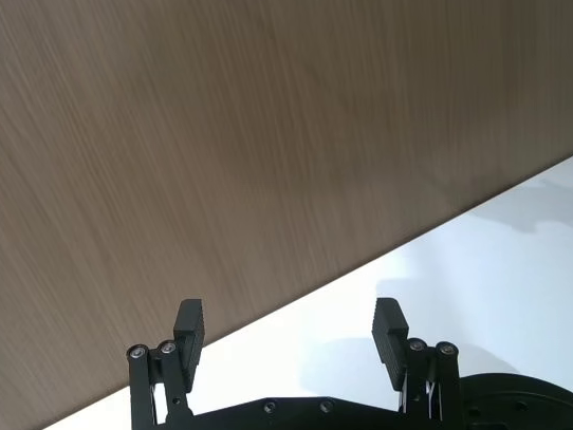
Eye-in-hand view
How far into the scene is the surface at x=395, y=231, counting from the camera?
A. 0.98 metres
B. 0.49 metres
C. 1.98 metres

B

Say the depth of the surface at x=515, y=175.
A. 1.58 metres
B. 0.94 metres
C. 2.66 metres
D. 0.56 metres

D

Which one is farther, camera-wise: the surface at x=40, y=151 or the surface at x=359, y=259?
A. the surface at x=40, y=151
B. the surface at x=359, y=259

B

